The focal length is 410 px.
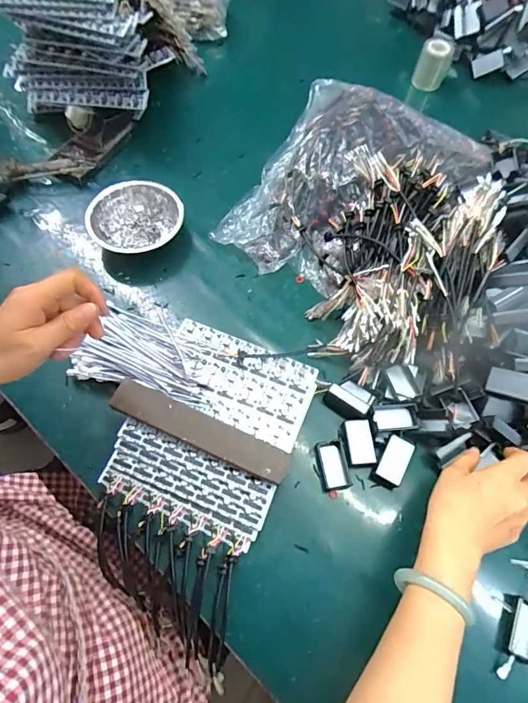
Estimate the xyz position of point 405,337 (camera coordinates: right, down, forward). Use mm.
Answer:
(161, -16, 468)

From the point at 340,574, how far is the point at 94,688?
0.848 ft

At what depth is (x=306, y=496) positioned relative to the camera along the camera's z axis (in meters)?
0.463

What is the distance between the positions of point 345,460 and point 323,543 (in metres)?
0.092

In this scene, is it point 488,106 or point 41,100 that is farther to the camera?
point 488,106

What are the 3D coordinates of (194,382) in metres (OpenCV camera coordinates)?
(-0.079, 0.035, 0.467)

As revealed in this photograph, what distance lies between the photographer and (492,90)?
77.3 centimetres

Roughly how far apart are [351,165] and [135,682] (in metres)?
0.654

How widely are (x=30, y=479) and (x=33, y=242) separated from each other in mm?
331

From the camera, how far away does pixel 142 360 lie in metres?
0.478

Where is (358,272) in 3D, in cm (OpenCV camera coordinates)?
(11.9, -10.0, 52.0)

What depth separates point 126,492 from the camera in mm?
448

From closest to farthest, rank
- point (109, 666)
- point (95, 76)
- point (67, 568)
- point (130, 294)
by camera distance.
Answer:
point (109, 666) → point (67, 568) → point (130, 294) → point (95, 76)

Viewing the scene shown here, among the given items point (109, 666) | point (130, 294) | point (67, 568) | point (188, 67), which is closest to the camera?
point (109, 666)

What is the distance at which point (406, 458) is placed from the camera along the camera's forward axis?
0.466m

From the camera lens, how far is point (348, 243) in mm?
551

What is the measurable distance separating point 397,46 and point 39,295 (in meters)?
0.921

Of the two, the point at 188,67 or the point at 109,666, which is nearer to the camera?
the point at 109,666

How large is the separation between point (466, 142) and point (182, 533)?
0.653 meters

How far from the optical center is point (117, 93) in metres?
0.675

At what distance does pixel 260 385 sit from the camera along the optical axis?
48.4 cm

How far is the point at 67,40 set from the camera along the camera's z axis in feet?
1.992

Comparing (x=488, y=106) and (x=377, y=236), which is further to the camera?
(x=488, y=106)
